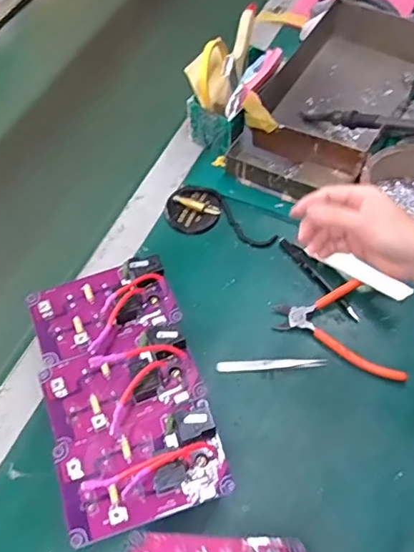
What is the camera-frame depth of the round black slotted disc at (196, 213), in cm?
64.7
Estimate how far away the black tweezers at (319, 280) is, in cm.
59.3
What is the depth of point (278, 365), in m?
0.54
